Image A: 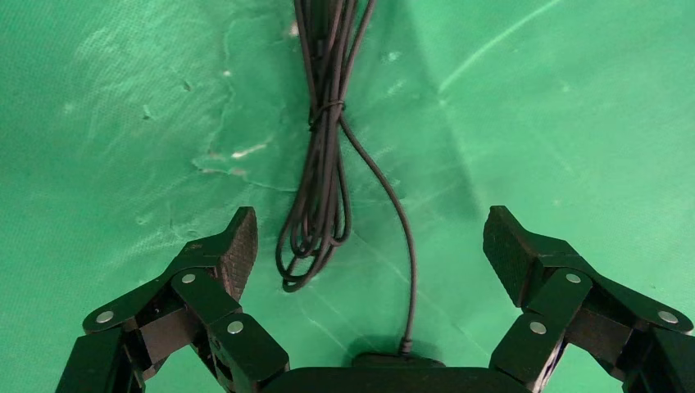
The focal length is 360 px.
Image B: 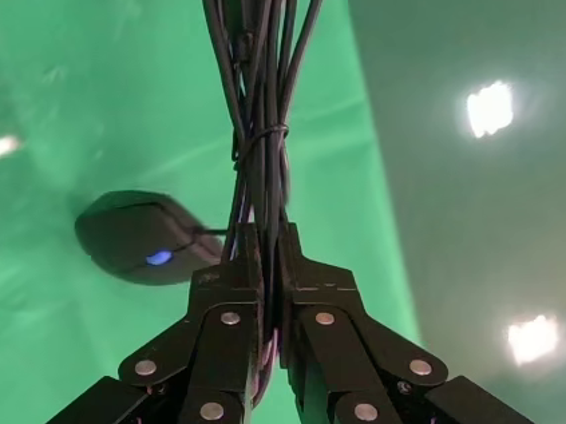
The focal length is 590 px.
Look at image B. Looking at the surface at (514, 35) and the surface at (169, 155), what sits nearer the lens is the surface at (169, 155).
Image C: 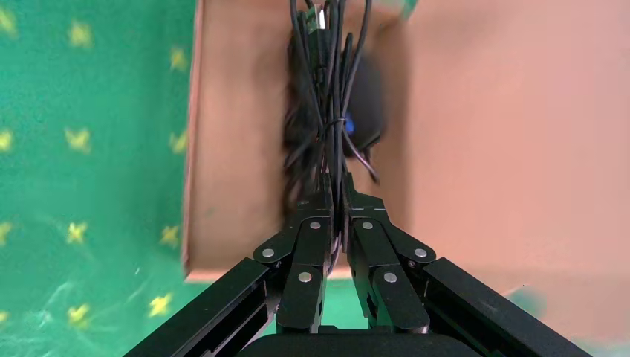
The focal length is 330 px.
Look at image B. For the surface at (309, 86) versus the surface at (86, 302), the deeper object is the surface at (309, 86).
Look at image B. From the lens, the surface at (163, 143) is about 33.7 centimetres away.
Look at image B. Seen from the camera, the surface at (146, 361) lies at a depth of 10.3 centimetres.
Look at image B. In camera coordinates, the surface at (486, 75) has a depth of 43.0 centimetres.
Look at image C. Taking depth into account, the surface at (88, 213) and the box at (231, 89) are 14.3 centimetres apart.
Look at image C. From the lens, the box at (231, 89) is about 27.7 centimetres away.
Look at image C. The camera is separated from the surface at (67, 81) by 22.6 centimetres.
